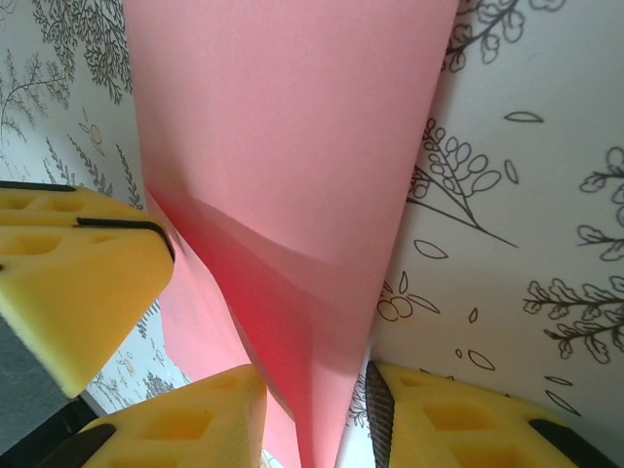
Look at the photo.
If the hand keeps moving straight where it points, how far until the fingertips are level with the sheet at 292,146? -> 12 millimetres from the fingertips.
